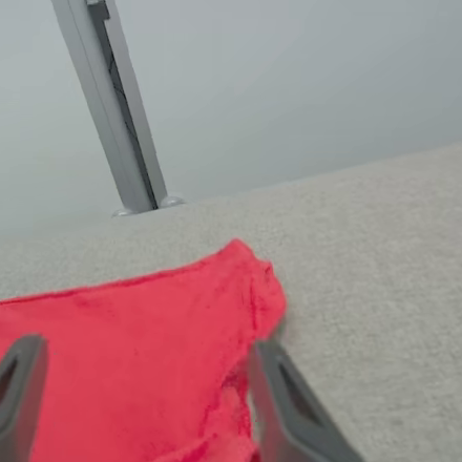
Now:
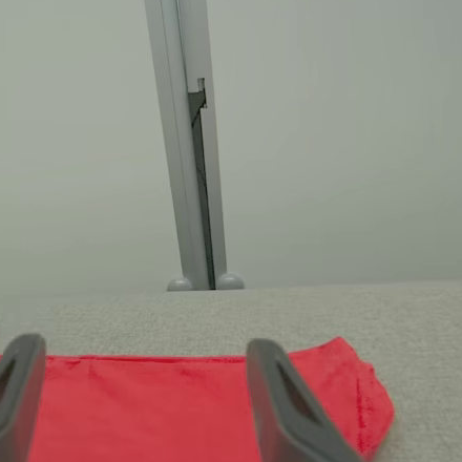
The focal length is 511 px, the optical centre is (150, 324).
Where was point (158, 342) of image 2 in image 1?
[62, 277]
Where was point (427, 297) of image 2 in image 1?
[343, 183]
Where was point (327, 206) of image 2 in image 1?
[256, 107]
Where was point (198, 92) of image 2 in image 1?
[98, 3]
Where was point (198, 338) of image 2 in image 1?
[104, 266]
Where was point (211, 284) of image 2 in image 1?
[154, 211]
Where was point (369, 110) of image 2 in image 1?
out of view
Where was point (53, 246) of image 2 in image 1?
out of view
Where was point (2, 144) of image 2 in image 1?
out of view
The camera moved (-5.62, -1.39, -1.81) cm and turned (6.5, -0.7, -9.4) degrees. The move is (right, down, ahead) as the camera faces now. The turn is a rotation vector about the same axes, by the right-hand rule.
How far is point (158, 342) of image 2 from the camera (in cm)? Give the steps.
Same point in image 1: (62, 277)
Lens distortion: small
With the camera's turn undone = (62, 277) rotated by (-6.5, 0.7, 9.4) degrees = (73, 322)
Parallax in x = 73 - 158 = -85 px
Pixels from centre = 73 - 150 = -77 px
Depth = (focal length * move right - pixels from centre * move ahead) / parallax = (511 * (-5.62) - (-77) * (-1.81)) / (-85) = (-2871.82 - 139.37) / (-85) = -3011.19 / (-85) = 35.4 cm
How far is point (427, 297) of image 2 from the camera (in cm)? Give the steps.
Same point in image 1: (343, 183)
Lens distortion: small
With the camera's turn undone = (343, 183) rotated by (-6.5, 0.7, 9.4) degrees = (361, 276)
Parallax in x = 361 - 427 = -66 px
Pixels from centre = 361 - 150 = 211 px
Depth = (focal length * move right - pixels from centre * move ahead) / parallax = (511 * (-5.62) - 211 * (-1.81)) / (-66) = (-2871.82 - (-381.91)) / (-66) = -2489.91 / (-66) = 37.7 cm
